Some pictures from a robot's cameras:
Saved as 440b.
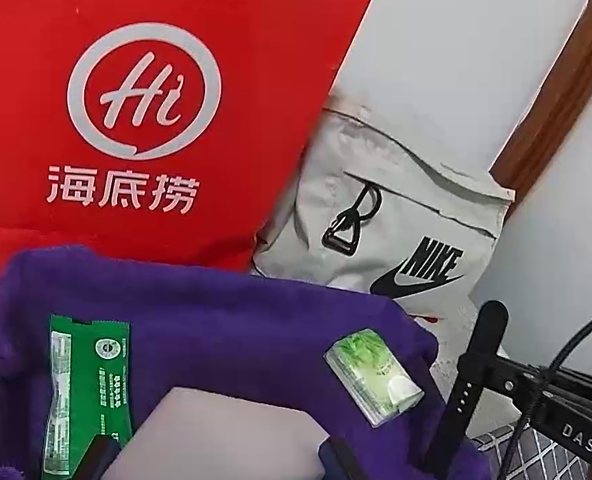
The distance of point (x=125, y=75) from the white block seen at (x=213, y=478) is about 20.3 cm.
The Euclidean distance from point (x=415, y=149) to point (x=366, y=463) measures 26.9 cm.
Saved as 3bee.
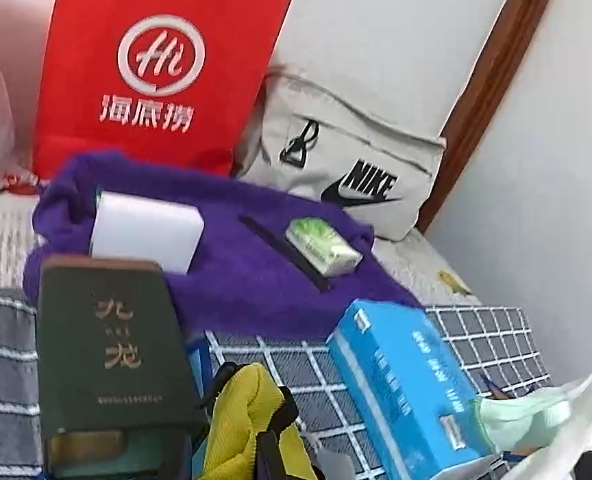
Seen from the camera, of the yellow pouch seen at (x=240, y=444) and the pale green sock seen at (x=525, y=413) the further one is the pale green sock.
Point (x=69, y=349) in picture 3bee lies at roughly 17.5 cm from the camera.
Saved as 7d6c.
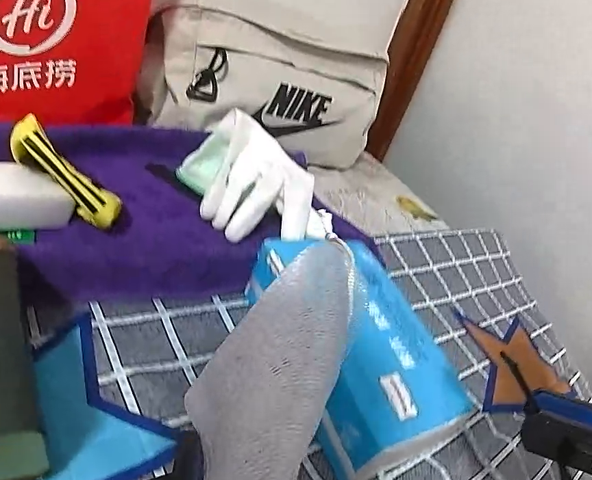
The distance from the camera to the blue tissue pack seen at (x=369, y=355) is 22.6 cm.
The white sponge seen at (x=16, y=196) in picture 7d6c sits 24.8 cm from the camera.
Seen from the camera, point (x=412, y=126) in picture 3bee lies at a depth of 63.3 cm.
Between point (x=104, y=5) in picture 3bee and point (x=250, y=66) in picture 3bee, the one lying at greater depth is point (x=250, y=66) in picture 3bee.
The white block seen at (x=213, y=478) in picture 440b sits 8.2 cm from the camera.
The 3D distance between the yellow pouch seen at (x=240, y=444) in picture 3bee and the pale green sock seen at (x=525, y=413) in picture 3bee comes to 17.1 cm.
